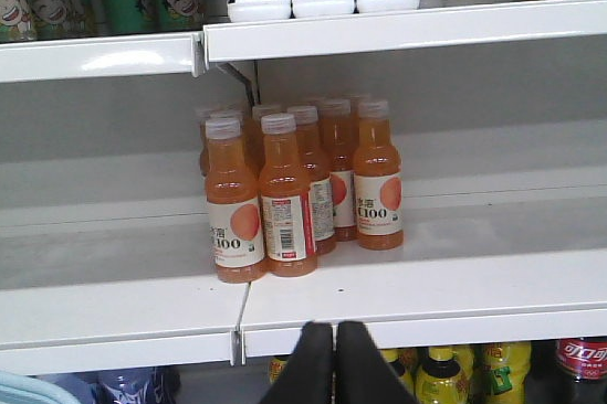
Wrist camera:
the orange juice bottles longest visible dimension - 7.9 inches
the orange juice bottles breadth - 2.3 inches
further back: the coke or the orange juice bottles - the coke
